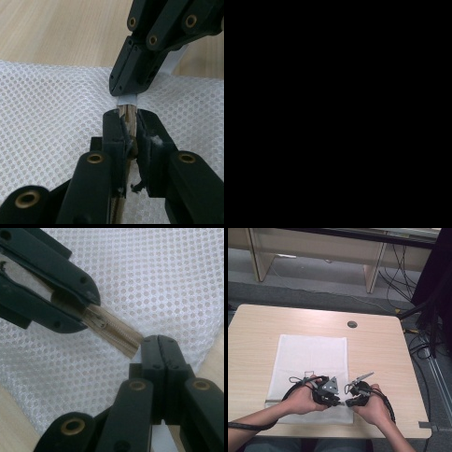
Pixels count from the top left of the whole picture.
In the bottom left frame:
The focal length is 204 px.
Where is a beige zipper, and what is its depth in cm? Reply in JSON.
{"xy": [116, 337], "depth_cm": 11.4}
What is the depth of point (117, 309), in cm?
11.7
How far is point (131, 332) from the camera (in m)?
0.113
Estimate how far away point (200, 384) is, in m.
0.063
